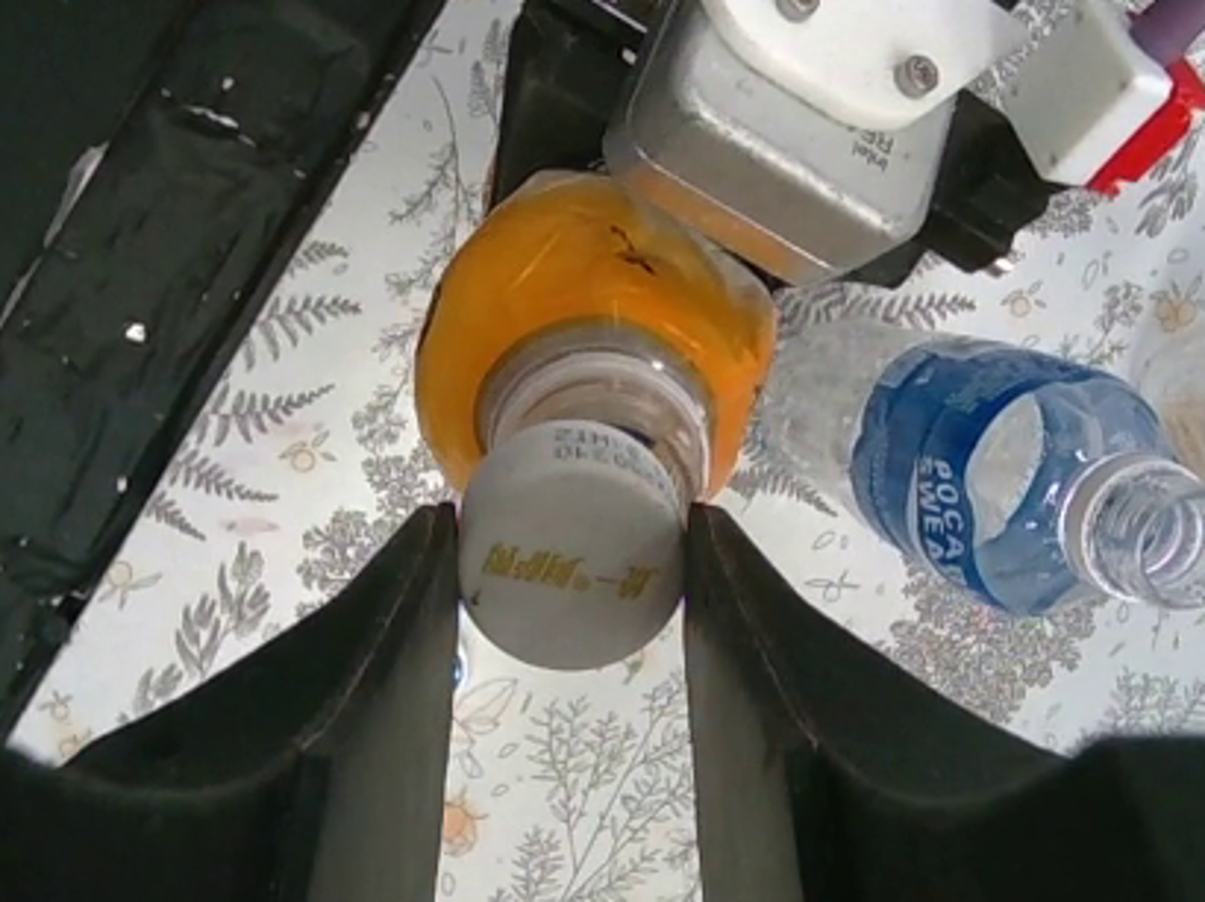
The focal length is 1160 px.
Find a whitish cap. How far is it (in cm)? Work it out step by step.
Location: (574, 509)
Edge pixels: (571, 421), (571, 668)
Size in the image = 668 - 421 = 247 px
True size ~ 3.1 cm
Distance = focal length * true size / size in the image = 1160 * 3.1 / 247 = 14.6 cm
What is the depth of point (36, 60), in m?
0.378
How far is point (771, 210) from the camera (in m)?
0.159
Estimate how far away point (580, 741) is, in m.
0.428
